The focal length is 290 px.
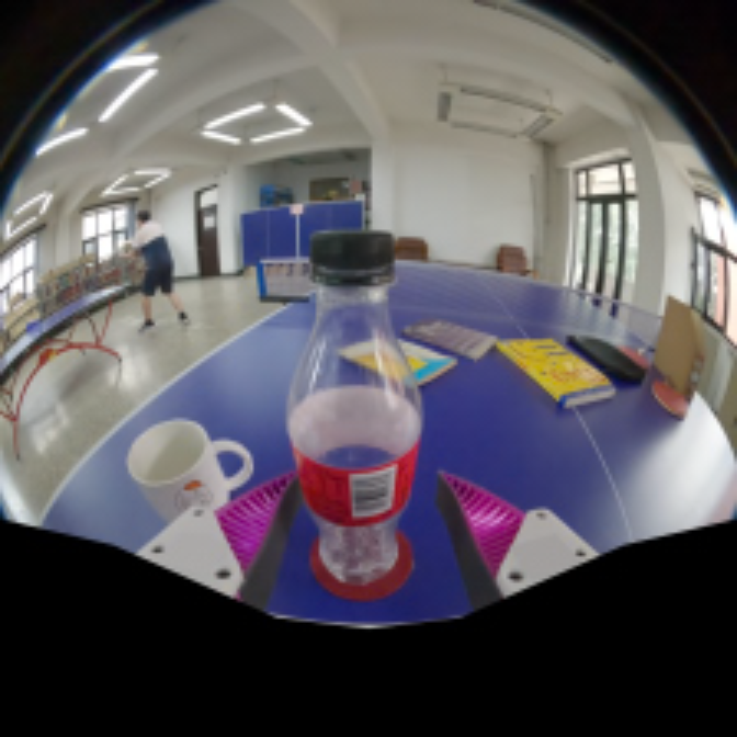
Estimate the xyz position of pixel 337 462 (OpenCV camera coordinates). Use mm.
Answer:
(-14, 42, 121)

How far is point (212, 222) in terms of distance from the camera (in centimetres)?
601.2

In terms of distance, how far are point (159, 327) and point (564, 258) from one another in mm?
7276

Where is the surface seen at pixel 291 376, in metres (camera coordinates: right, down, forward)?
(-0.142, 0.016, 0.512)

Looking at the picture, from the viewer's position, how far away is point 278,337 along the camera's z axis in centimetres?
68.4

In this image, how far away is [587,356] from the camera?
0.614 metres

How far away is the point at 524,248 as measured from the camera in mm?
5151

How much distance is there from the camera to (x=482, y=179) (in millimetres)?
4647

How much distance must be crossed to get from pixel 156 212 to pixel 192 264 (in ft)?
8.535

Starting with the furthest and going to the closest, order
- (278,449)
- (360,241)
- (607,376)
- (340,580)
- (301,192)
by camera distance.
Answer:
(301,192), (607,376), (278,449), (340,580), (360,241)

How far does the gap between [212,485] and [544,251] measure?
681.9cm

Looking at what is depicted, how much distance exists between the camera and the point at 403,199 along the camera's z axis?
5236mm

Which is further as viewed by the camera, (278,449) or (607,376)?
(607,376)

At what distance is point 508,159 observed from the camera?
4257 mm

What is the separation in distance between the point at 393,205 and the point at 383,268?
20.371ft

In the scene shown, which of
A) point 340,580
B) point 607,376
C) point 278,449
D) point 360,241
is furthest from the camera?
point 607,376

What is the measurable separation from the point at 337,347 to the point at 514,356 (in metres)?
0.562

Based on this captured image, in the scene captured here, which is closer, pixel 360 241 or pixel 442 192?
pixel 360 241

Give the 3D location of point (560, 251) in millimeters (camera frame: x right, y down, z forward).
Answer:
(3955, -2389, 4575)

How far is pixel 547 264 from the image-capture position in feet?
16.868

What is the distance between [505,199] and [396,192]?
2.315 meters

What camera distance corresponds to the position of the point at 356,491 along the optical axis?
4.93 inches

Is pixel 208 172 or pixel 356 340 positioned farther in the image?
pixel 208 172
